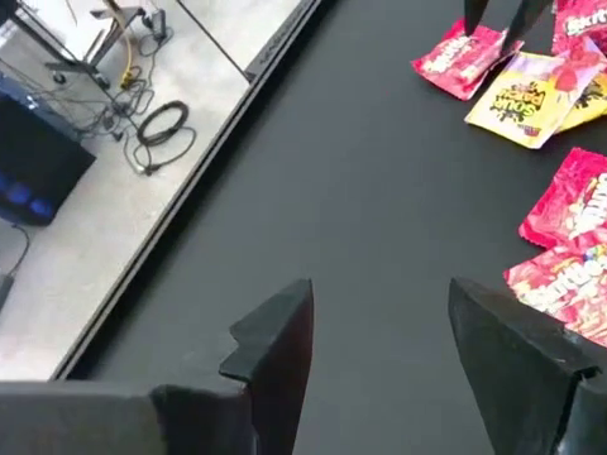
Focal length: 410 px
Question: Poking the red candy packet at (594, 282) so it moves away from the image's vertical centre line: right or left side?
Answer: Left.

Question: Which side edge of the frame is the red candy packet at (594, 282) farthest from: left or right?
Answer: Left.

